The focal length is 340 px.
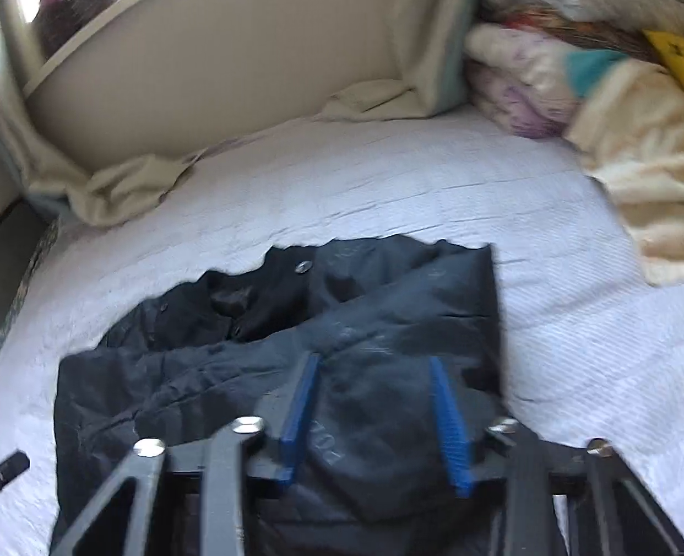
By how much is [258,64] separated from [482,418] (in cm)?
86.1

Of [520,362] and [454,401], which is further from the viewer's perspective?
[520,362]

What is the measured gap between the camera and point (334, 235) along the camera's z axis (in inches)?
16.42

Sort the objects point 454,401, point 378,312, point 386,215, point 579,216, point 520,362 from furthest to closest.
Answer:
point 386,215, point 579,216, point 520,362, point 378,312, point 454,401

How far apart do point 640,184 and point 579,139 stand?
0.474ft

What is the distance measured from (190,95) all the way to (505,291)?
2.773 ft

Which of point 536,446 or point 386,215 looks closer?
point 536,446

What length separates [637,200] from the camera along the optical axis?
10.26 inches

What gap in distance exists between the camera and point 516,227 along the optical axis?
33.4 cm

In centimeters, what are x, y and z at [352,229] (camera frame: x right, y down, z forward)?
(1.2, -5.9, 41.4)

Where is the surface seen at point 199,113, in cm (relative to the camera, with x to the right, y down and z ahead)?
(-38.0, -42.3, 75.9)

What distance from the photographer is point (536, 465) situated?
0.190 feet

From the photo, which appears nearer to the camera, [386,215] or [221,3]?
[386,215]

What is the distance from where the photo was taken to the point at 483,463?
0.215 feet

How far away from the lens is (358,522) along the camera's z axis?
0.156 meters

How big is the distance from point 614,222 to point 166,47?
3.176ft

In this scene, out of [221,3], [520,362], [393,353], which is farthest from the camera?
[221,3]

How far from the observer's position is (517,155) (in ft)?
1.420

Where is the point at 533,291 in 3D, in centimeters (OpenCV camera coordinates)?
(17.3, 1.3, 27.4)

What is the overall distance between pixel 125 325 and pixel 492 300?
0.415m

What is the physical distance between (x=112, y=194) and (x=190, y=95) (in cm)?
32.8

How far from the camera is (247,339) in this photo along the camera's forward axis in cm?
32.5

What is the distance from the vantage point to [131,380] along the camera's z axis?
0.956 feet
